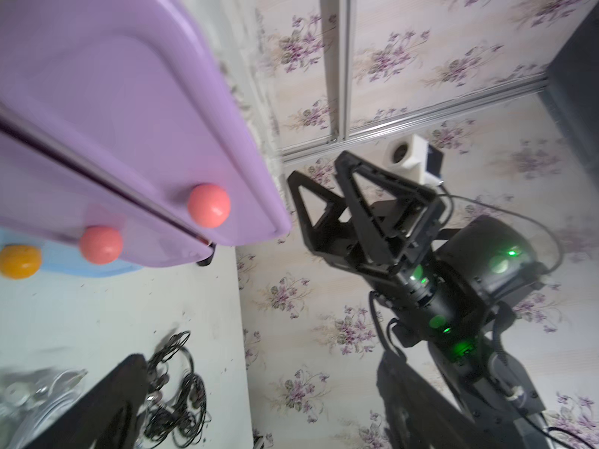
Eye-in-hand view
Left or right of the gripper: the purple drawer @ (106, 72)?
Left, no doubt.
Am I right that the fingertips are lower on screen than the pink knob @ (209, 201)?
Yes.
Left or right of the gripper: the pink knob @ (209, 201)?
Left, no doubt.
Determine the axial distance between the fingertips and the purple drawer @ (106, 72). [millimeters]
20 mm from the fingertips.
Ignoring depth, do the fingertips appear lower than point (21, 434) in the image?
No.
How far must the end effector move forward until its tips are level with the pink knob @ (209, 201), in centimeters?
Roughly 6 cm ahead of the tips.
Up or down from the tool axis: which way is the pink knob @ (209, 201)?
Go up.
